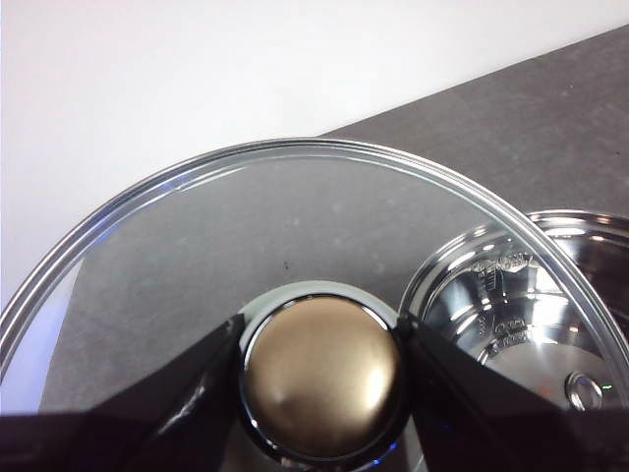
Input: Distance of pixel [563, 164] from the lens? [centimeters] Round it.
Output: 60 cm
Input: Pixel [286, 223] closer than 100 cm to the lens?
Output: yes
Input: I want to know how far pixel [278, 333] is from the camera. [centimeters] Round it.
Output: 11 cm
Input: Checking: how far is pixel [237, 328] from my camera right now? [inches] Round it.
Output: 5 in
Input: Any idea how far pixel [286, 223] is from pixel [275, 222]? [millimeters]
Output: 20 mm
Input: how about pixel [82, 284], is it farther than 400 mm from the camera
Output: yes
